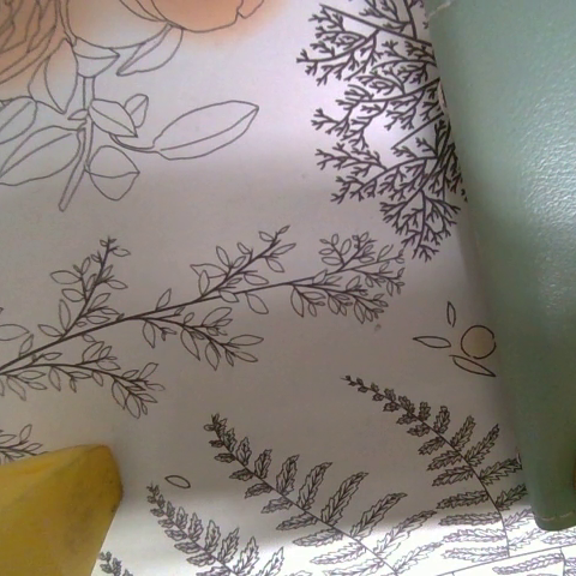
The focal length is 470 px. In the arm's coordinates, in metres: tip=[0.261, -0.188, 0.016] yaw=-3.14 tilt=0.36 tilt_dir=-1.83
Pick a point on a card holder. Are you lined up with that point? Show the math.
Card holder: pixel (571, 240)
Spot straight below the gripper: (342, 451)
Gap right in the picture: about 0.039 m
Gap up in the picture: about 0.043 m
Picture right, in the arm's axes = (cos(yaw), sin(yaw)) = (cos(-3.14), sin(-3.14)) = (-1.000, -0.002)
Picture up, in the arm's axes = (-sin(yaw), cos(yaw)) = (0.002, -1.000)
Move = gap right * picture right + gap up * picture up = 0.039 * (-1.000, -0.002) + 0.043 * (0.002, -1.000) = (-0.039, -0.043) m
Target = tip + move = (0.261, -0.188) + (-0.039, -0.043) = (0.222, -0.231) m
Distance to move = sqrt((-0.039)^2 + (-0.043)^2) = 0.058 m
Lined up (within 0.02 m)? 0.058 >= 0.02, so no
